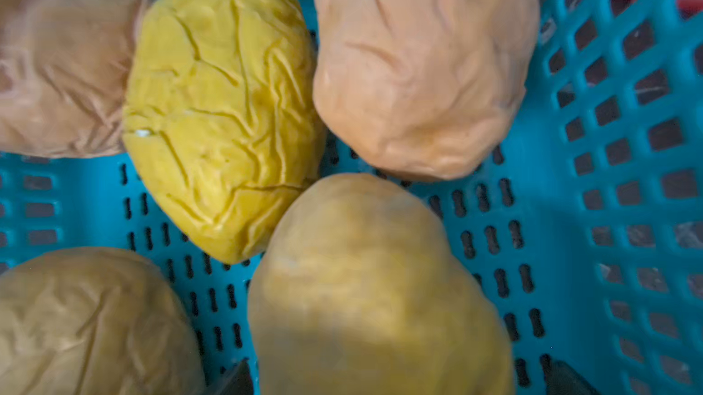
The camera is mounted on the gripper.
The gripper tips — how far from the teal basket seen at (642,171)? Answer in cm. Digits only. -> 8.5
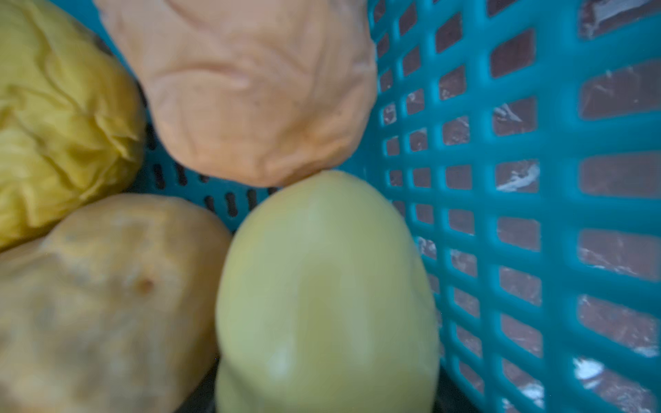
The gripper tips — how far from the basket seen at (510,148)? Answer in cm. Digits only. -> 8.7
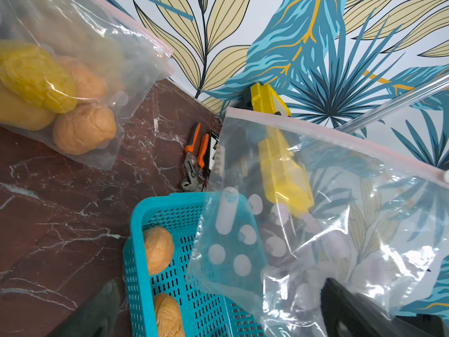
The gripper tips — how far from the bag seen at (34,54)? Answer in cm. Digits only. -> 29.5
